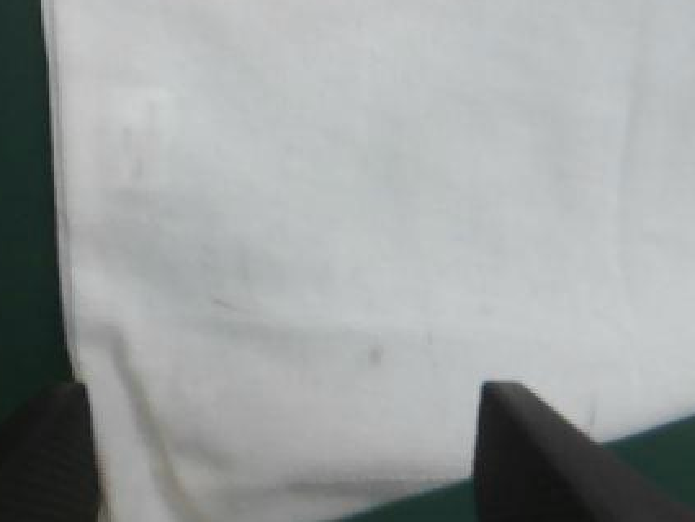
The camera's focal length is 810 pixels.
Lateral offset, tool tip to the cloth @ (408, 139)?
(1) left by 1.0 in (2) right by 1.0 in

(2)

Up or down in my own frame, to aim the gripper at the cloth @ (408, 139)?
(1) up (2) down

(1)

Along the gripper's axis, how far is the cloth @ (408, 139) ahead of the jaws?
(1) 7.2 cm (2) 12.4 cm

(1)

